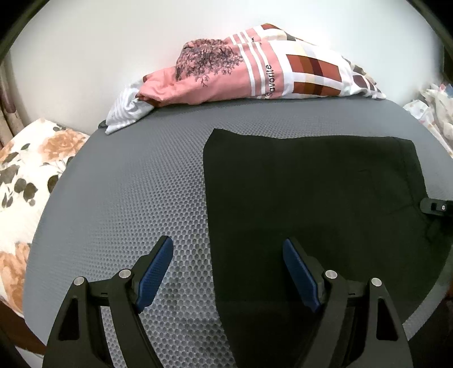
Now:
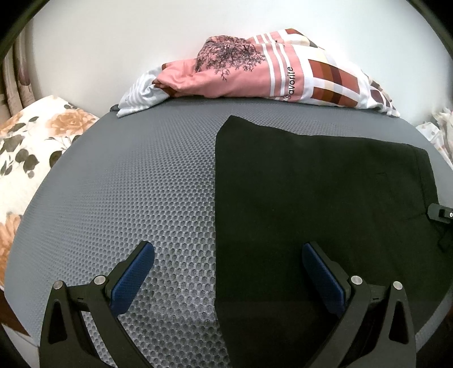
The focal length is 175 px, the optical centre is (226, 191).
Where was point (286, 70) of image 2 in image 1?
[265, 68]
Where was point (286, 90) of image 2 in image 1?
[267, 88]
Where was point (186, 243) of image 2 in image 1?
[185, 254]
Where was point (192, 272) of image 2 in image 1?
[193, 279]
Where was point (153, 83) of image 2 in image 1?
[136, 96]
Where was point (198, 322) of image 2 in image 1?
[204, 321]
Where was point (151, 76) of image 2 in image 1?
[134, 90]
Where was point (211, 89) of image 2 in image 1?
[193, 96]
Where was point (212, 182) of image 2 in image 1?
[203, 195]
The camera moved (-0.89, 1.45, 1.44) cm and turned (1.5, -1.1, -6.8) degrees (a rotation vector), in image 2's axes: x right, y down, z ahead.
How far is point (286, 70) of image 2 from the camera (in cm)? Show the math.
Same point in image 1: (265, 68)
Lens distortion: too large to triangulate
Estimated depth ≈ 28.8 cm
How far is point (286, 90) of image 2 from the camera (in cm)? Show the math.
Same point in image 1: (267, 88)
Lens distortion: too large to triangulate
Estimated depth ≈ 31.5 cm
